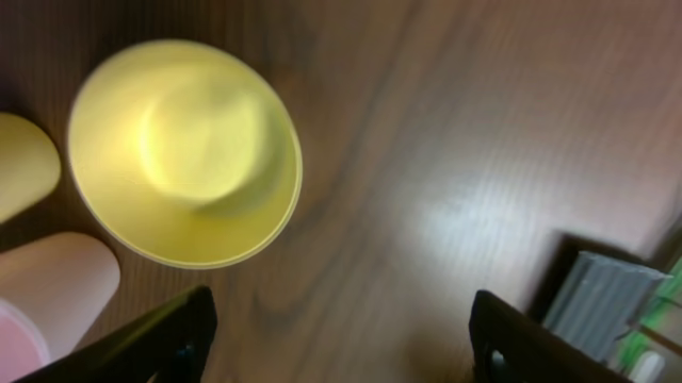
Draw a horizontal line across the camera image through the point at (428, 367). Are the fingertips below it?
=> No.
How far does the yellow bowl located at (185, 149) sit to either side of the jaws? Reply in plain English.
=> About 9.6 cm left, I think.
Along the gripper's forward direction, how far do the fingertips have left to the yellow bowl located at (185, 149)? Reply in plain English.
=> Around 13.5 cm to go.
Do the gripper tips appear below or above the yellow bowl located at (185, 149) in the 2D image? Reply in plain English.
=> The gripper tips appear below the yellow bowl located at (185, 149) in the 2D image.
